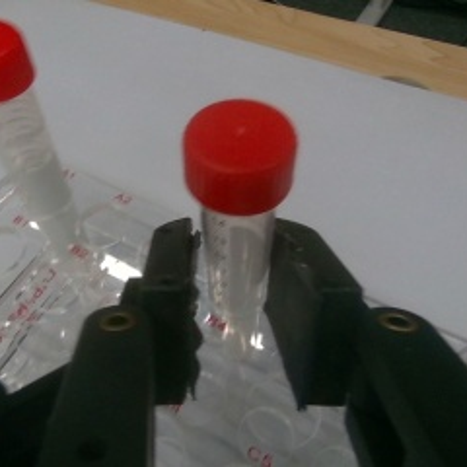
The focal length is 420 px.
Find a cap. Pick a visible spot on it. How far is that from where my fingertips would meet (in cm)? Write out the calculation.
Where the fingertips would meet: pixel (223, 257), depth ~ 11.2 cm
Cap: pixel (240, 137), depth ~ 6.2 cm
Forward = object depth - fingertip depth = 6.2 - 11.2 = -5.0 cm
Right of the fingertips ~ -0.1 cm
Down from the fingertips ~ -2.1 cm
Distance = sqrt(forward**2 + right**2 + down**2) = sqrt((-5.0)**2 + (-0.1)**2 + (-2.1)**2) = 5.4 cm
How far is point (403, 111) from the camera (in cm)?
26.4
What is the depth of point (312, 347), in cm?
7.5
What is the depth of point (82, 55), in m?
0.314
